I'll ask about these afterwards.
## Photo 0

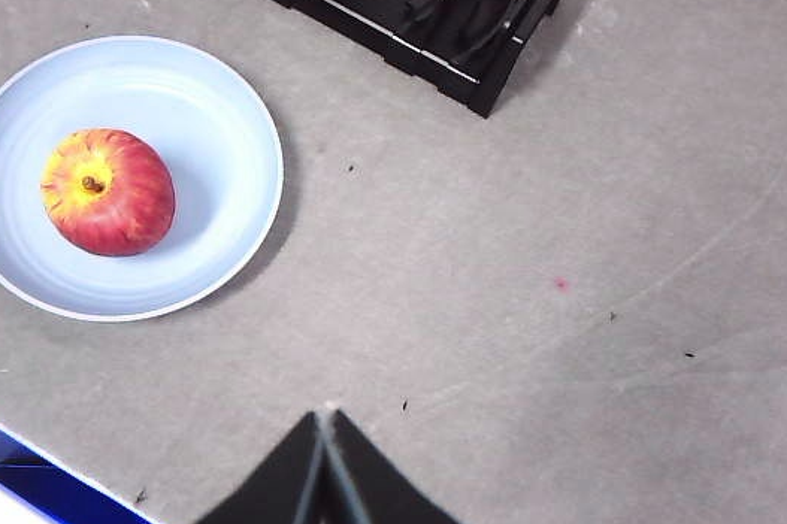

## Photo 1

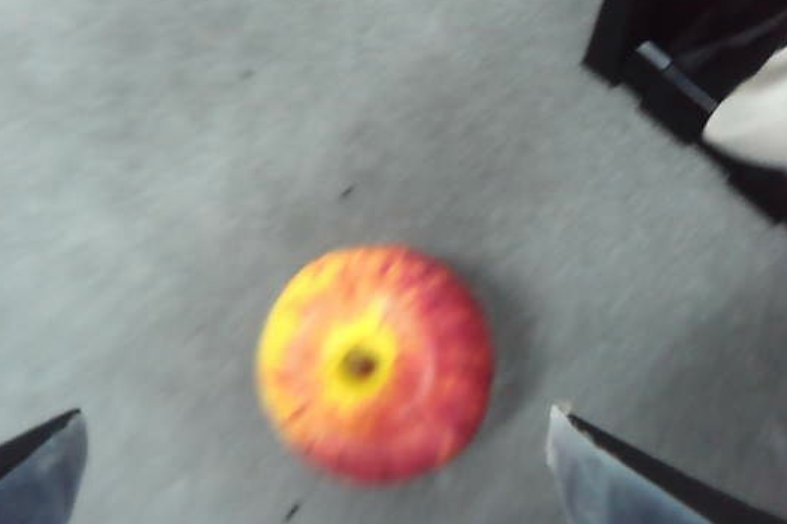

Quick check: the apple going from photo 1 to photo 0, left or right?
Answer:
left
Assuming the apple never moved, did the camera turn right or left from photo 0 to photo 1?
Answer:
left
